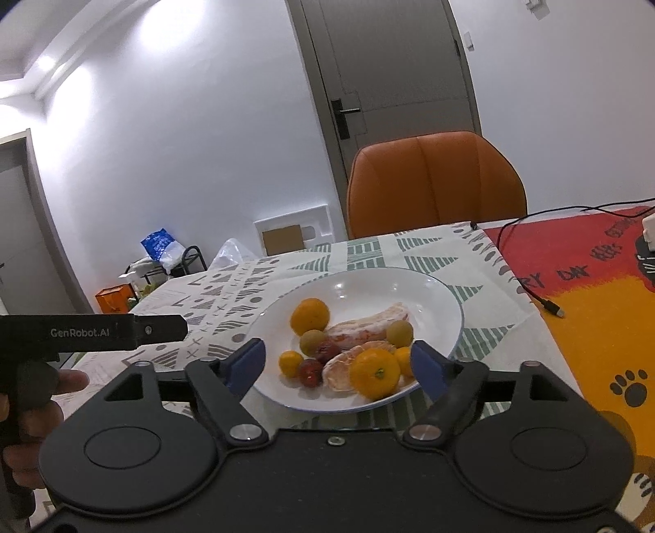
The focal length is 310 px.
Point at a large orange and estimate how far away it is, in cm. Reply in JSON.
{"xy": [373, 369], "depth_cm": 21.9}
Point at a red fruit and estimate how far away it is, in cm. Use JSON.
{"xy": [310, 371], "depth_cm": 25.4}
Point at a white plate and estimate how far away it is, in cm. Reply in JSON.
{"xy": [351, 294], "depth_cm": 35.9}
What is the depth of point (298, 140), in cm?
163.7
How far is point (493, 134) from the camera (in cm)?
136.2
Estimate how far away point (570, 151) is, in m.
0.755
